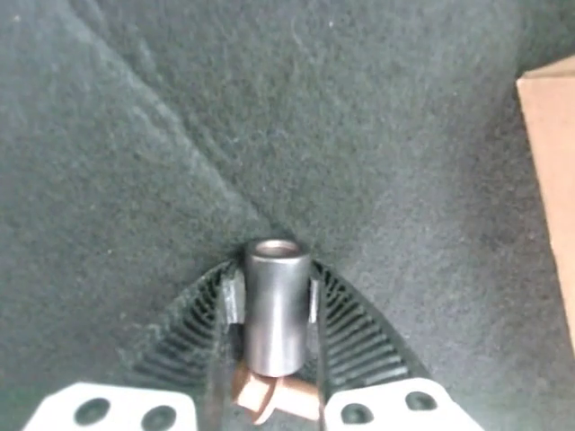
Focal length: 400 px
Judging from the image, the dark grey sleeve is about 0.04 m long.
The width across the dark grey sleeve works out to 0.02 m.
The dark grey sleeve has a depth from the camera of 0.12 m.
